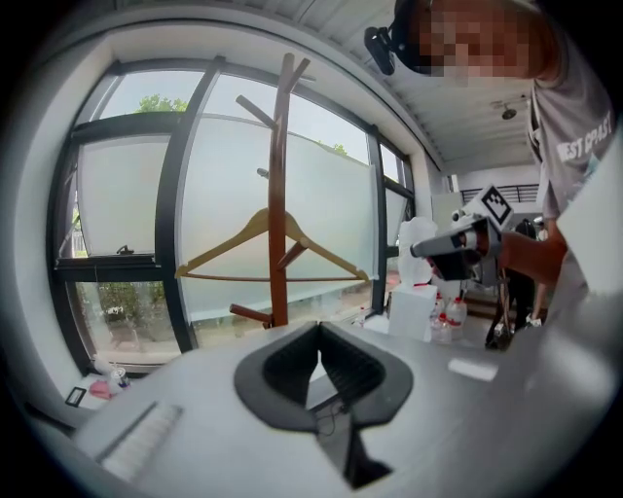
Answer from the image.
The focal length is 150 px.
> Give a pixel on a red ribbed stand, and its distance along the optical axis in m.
not in the image
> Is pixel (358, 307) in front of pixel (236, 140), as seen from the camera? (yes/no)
no
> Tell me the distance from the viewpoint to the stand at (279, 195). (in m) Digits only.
0.26
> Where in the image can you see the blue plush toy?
can't see any blue plush toy
